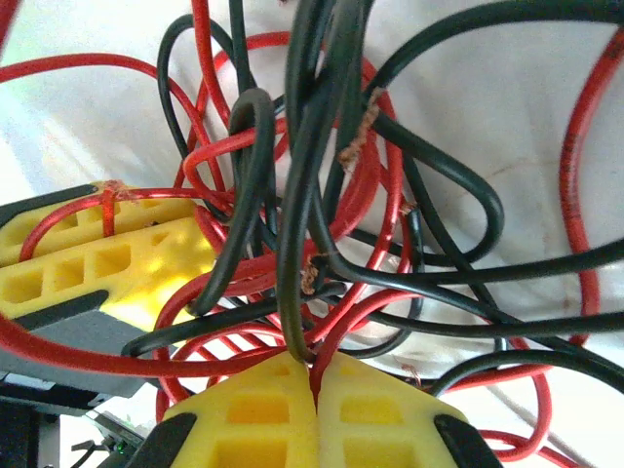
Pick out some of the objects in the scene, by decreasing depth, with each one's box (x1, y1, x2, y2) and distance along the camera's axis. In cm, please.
brown twine: [400, 201, 417, 216], 9.3 cm
brown twine: [337, 88, 384, 171], 7.3 cm

